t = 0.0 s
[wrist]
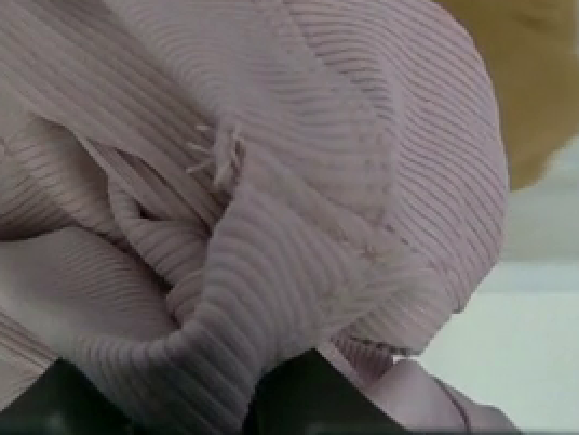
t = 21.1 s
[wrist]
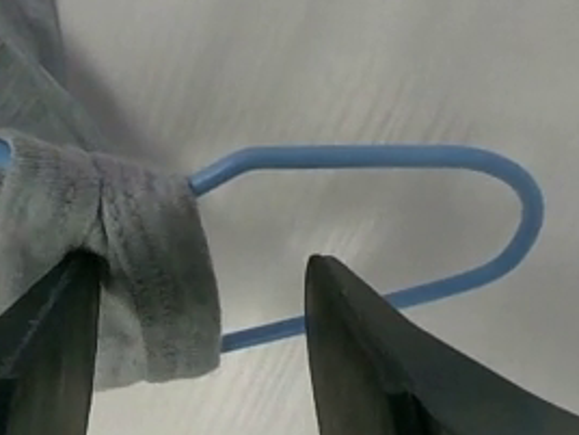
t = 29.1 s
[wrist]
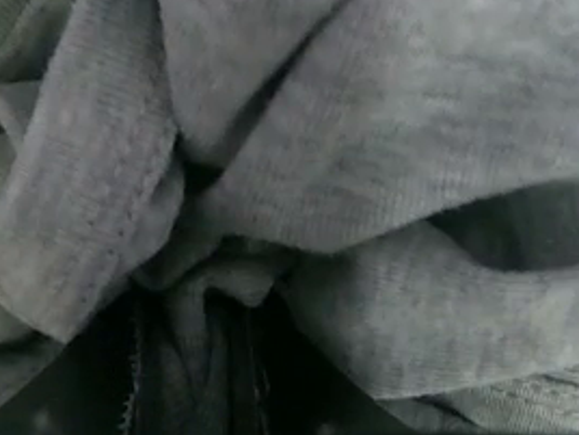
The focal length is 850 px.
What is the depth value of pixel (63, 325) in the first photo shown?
around 9.7 cm

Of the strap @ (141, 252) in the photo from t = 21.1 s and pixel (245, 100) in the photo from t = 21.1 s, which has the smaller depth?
the strap @ (141, 252) in the photo from t = 21.1 s

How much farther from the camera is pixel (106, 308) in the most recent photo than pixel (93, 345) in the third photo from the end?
2.3 cm

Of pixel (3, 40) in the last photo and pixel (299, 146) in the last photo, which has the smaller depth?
pixel (299, 146) in the last photo

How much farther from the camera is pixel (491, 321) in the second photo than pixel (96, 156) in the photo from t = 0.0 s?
9.3 cm

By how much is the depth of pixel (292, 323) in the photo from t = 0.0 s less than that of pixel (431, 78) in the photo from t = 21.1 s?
11.0 cm

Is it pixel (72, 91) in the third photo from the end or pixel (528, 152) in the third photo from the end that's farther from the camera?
pixel (528, 152) in the third photo from the end

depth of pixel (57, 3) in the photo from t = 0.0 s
around 11.0 cm

